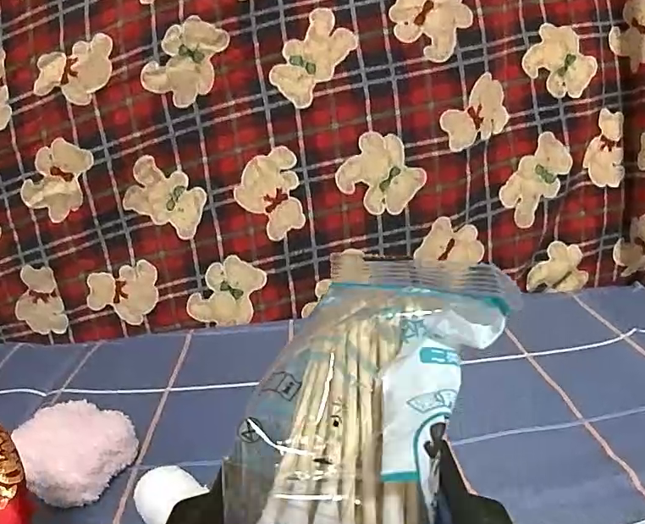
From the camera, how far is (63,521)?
22.3 cm

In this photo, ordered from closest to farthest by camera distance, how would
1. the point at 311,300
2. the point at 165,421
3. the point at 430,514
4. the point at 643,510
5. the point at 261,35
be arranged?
1. the point at 430,514
2. the point at 643,510
3. the point at 165,421
4. the point at 261,35
5. the point at 311,300

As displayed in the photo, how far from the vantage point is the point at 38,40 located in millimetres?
367

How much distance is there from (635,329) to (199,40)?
0.432 m

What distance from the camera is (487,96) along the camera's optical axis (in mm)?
419

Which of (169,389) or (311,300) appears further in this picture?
(311,300)

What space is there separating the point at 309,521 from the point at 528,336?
352mm

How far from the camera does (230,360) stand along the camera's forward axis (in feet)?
1.304

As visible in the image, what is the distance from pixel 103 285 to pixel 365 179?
25.6 cm

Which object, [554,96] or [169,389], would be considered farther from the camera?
[554,96]

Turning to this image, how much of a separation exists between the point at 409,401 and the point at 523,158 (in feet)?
1.288

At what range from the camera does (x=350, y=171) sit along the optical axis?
0.440 metres

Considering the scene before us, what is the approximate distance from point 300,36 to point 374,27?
0.062m

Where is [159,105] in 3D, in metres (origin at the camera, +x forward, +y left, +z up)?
(0.406, 0.135, 0.133)

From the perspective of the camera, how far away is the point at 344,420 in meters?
0.102

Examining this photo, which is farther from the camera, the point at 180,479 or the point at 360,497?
the point at 180,479

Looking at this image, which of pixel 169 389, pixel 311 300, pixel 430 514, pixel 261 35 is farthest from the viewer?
pixel 311 300

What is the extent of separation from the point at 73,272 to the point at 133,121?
5.89 inches

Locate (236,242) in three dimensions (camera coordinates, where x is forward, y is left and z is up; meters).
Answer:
(0.454, 0.075, 0.018)

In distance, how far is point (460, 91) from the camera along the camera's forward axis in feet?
1.368

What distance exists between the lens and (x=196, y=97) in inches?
16.17

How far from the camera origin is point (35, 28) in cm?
36.3

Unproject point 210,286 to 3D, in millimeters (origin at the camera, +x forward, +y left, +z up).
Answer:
(464, 101, -21)
